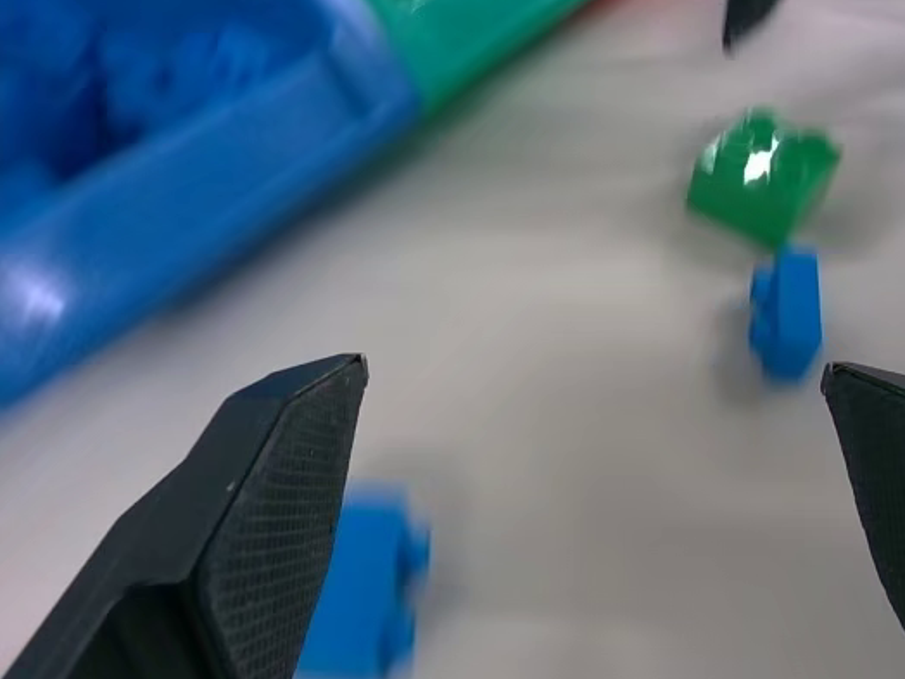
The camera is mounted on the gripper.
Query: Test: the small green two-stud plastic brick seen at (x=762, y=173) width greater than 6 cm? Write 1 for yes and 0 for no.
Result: 0
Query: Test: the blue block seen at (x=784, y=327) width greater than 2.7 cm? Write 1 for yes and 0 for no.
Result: 0
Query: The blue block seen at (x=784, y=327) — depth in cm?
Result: 16.0
